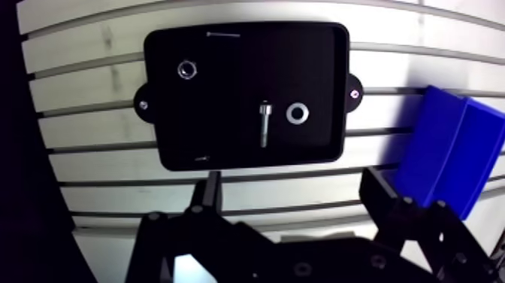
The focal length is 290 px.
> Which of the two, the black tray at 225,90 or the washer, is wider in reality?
black tray
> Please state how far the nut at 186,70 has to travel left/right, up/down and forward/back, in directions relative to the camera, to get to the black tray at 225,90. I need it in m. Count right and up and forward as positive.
[0.038, -0.019, 0.014]
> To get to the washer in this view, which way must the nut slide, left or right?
right
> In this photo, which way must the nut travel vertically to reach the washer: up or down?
down
